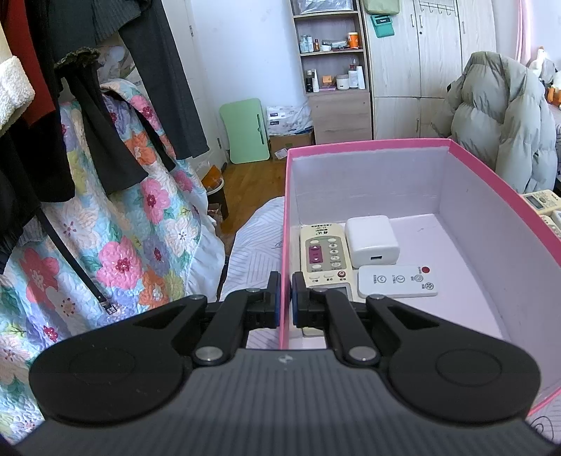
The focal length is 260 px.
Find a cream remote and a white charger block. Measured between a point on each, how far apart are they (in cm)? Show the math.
Cream remote: pixel (321, 253), depth: about 26.8 cm
White charger block: pixel (372, 239), depth: about 25.6 cm
Offset in the image plane: about 5.3 cm
Depth offset = 26.8 - 25.6 = 1.2 cm
Distance = sqrt(offset in the image plane^2 + depth offset^2) = sqrt(5.3^2 + 1.2^2) = 5.4 cm
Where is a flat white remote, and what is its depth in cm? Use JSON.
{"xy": [398, 281], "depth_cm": 23.0}
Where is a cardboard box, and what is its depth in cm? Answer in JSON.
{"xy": [491, 182], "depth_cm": 18.7}
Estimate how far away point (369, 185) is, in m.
0.295
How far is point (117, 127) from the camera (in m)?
0.714
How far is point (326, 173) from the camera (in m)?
0.291
